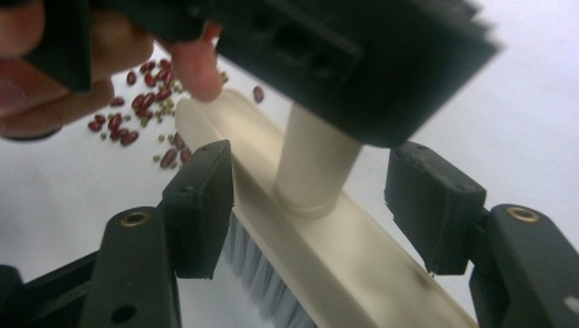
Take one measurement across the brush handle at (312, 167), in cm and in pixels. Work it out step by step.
Real size ≈ 1.9 cm
Edges: (282, 153), (342, 181)
Size in pixels = √((342 - 282)² + (181 - 153)²) = 66 px
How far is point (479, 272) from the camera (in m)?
0.070
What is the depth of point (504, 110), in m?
0.194
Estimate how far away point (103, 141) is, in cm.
24.1
